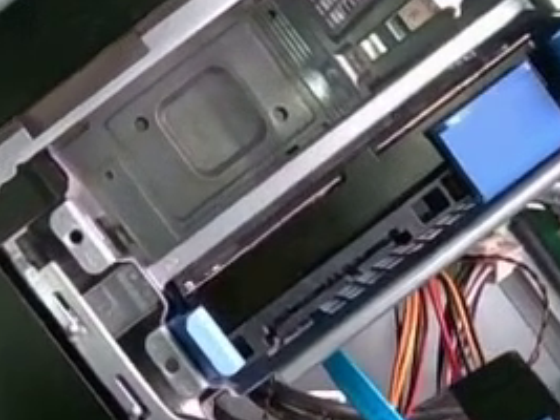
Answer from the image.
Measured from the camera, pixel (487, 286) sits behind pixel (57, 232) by 17.3 cm.
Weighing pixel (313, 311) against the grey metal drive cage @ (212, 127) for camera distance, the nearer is pixel (313, 311).
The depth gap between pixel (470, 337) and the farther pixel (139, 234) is 5.4 cm.
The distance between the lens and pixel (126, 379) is 17.5 cm.
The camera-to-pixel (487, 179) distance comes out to 19.9 cm.
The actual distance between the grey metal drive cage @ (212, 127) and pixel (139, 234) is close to 5.4 cm.
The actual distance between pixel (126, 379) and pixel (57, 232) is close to 3.7 cm.
